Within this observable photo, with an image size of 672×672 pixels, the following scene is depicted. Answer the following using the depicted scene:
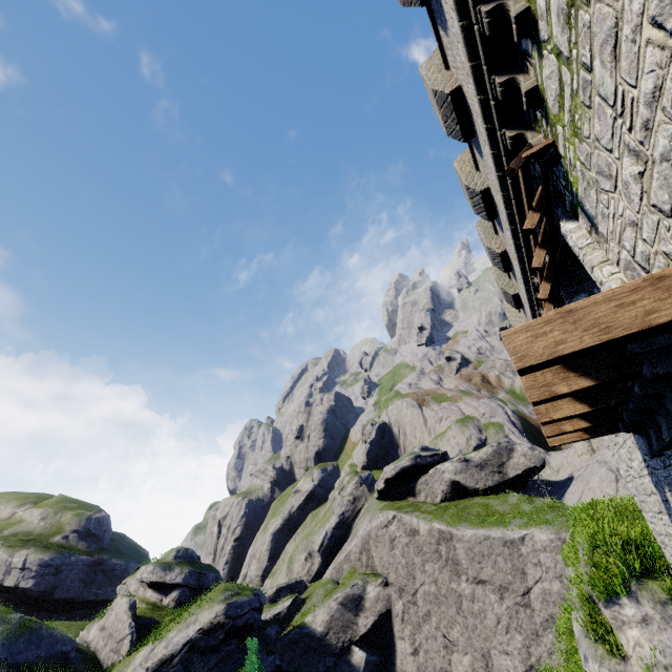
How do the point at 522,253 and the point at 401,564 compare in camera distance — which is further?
the point at 401,564

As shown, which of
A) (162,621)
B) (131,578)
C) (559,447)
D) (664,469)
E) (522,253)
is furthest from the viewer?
(559,447)

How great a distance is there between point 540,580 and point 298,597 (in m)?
24.4

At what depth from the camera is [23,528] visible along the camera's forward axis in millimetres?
48125

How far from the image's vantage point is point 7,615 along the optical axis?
2619 centimetres

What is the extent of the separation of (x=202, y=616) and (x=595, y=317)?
3545cm

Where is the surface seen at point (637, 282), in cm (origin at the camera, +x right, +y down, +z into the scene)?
(323, -57, 360)

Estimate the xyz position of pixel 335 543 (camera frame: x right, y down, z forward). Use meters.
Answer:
(-0.07, 28.53, 46.22)

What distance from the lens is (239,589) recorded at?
97.7 feet

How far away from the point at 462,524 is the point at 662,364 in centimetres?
3218

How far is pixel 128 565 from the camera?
49.8 meters

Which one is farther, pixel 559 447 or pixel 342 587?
pixel 559 447

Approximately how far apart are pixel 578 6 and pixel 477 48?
2.49 m

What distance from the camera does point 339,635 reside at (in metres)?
31.6

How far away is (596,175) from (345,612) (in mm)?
40501

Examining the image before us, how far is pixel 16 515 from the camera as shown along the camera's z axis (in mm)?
51562

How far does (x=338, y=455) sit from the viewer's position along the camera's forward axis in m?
78.8

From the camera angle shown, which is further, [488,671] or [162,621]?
[162,621]

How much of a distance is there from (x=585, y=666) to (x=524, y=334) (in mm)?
16578

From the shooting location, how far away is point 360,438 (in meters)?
77.0

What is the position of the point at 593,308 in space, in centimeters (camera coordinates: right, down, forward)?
(286, -31, 373)

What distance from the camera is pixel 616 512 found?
18.1m

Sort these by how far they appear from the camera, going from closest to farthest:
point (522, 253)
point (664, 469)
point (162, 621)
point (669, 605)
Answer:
point (664, 469) < point (522, 253) < point (669, 605) < point (162, 621)
